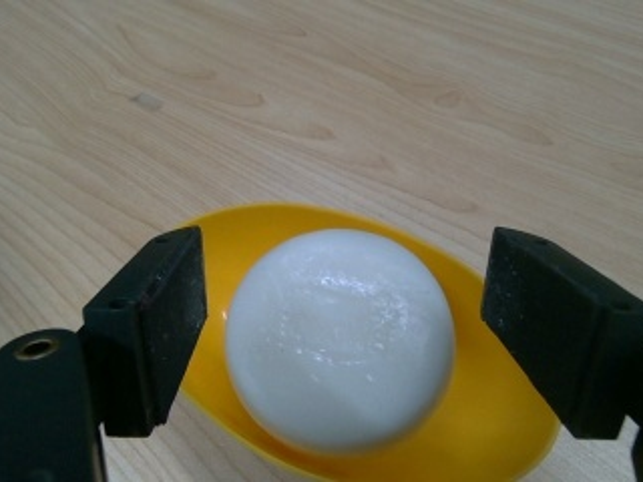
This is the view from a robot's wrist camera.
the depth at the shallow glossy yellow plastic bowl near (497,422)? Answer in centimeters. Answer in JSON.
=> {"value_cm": 12.0}
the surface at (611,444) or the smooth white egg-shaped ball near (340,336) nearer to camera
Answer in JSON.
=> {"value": "smooth white egg-shaped ball near (340,336)"}
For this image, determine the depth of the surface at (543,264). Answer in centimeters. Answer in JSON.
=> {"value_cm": 8.4}
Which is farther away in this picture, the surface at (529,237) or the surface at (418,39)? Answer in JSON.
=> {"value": "surface at (418,39)"}
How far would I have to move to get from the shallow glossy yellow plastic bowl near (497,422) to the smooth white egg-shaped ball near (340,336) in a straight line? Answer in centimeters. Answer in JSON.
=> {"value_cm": 5.0}
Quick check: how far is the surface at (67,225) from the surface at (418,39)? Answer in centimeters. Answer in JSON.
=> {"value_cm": 22.8}
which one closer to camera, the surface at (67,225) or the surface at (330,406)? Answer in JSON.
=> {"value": "surface at (330,406)"}
